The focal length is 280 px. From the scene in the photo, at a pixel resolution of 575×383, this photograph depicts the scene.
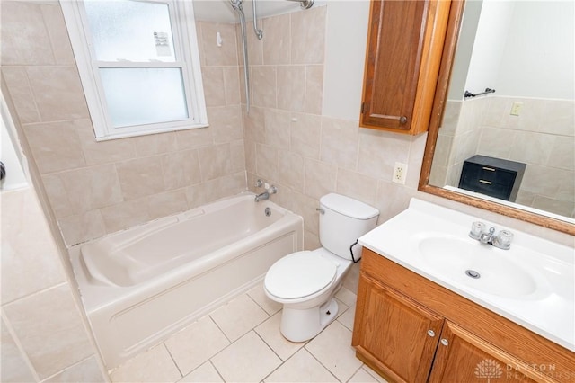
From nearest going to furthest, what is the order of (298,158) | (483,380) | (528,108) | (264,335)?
1. (483,380)
2. (528,108)
3. (264,335)
4. (298,158)

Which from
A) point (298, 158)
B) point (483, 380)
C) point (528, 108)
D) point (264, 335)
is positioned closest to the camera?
point (483, 380)

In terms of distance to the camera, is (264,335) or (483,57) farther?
(264,335)

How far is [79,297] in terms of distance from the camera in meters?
1.44

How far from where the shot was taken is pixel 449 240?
1297mm

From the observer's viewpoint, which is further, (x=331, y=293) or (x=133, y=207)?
(x=133, y=207)

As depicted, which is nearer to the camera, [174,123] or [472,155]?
[472,155]

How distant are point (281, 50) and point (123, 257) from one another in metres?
1.86

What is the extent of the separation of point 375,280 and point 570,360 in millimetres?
651

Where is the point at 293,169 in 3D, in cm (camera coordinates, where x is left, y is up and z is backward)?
(-5, 17, -220)

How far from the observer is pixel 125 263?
2055 mm

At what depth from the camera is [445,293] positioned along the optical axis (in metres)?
1.06

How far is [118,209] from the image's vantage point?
6.82 ft

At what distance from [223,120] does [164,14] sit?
841mm

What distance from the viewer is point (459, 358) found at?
3.53ft

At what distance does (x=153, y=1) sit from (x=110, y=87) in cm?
66

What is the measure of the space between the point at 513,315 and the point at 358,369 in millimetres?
956

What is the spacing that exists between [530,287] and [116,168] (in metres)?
2.38

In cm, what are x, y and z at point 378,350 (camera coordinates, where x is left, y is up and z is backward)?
(-46, -79, -141)

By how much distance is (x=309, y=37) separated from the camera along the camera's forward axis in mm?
1746

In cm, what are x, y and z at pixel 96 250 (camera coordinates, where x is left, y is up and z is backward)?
(132, -41, -195)

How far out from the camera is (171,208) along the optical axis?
234cm

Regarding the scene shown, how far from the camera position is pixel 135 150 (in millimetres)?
2047
